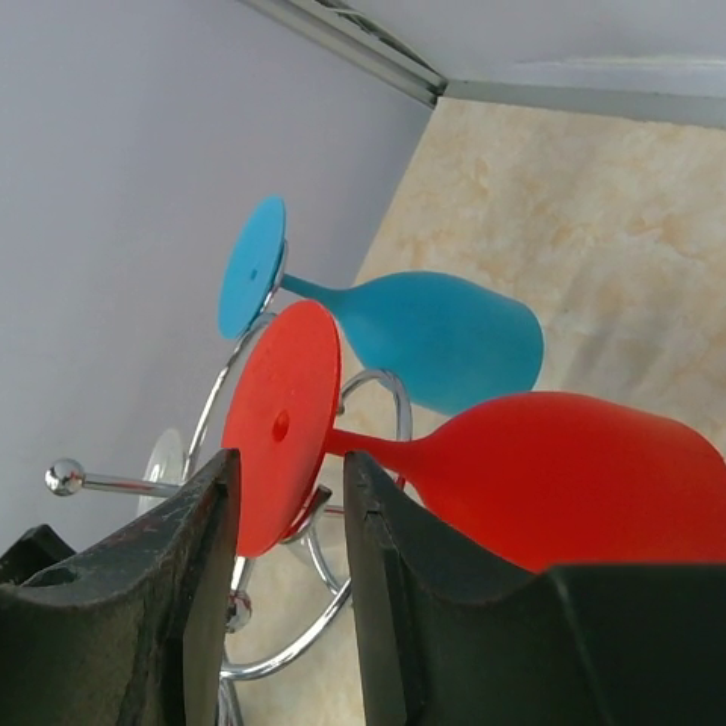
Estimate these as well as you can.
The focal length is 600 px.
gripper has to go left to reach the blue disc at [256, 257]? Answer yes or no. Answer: yes
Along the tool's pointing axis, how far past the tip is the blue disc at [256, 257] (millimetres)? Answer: about 153 millimetres
